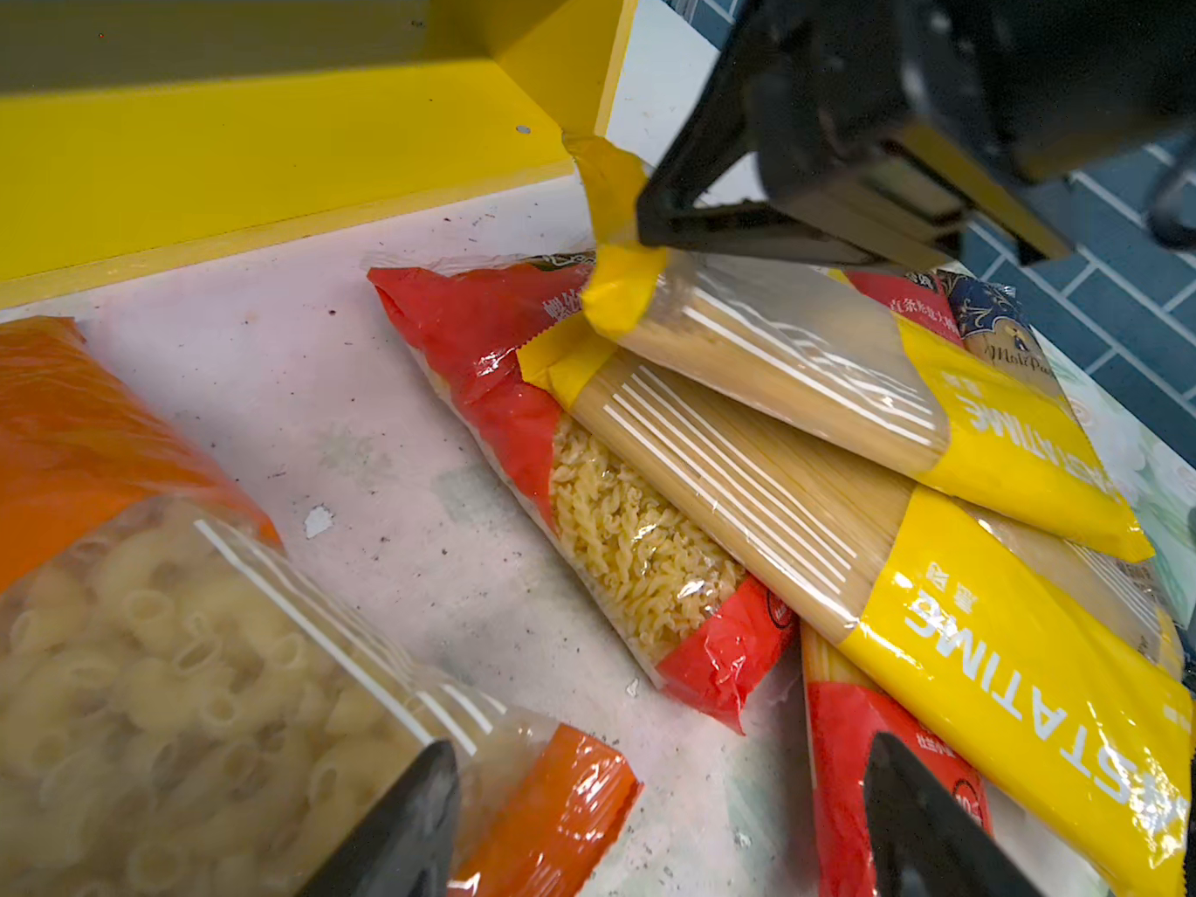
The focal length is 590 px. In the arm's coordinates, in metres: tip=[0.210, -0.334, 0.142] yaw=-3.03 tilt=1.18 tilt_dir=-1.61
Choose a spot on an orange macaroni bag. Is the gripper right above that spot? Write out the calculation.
Orange macaroni bag: pixel (24, 485)
Where the gripper would land: (561, 821)
Error right in the picture ≈ -0.139 m
Error up in the picture ≈ 0.062 m
Picture right, in the arm's axes = (cos(yaw), sin(yaw)) = (cos(-3.03), sin(-3.03)) = (-0.994, -0.111)
Picture up, in the arm's axes = (-sin(yaw), cos(yaw)) = (0.111, -0.994)
Move = error right × picture right + error up × picture up = -0.139 × (-0.994, -0.111) + 0.062 × (0.111, -0.994) = (0.145, -0.046) m
Target = tip + move = (0.210, -0.334) + (0.145, -0.046) = (0.355, -0.380) m
Length of the move = √(0.145² + (-0.046)²) = 0.152 m
Lined up (within 0.02 m)? 0.152 ≥ 0.02, so no
